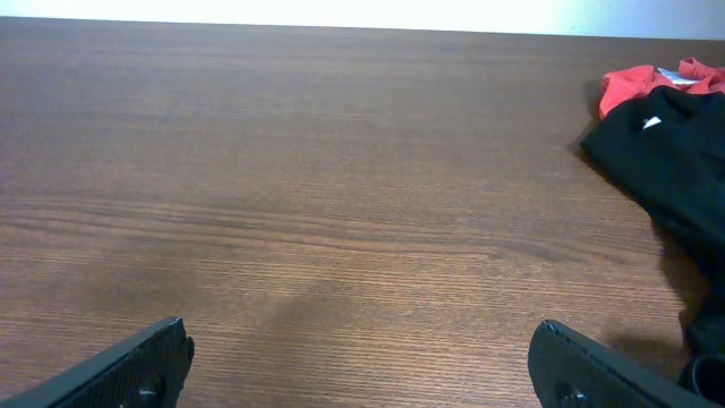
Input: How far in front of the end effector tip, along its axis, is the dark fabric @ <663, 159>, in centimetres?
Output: Estimated 24 centimetres.
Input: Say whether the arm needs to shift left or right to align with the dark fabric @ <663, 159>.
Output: It's right for the dark fabric @ <663, 159>.
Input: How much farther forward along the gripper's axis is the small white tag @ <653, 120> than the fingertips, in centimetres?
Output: The small white tag @ <653, 120>: 29 centimetres.
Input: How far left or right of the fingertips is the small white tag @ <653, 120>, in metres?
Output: 0.29 metres right, more or less.
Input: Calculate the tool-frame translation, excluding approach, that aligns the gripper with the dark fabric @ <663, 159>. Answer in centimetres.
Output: The gripper should go 26 centimetres right and 3 centimetres down.
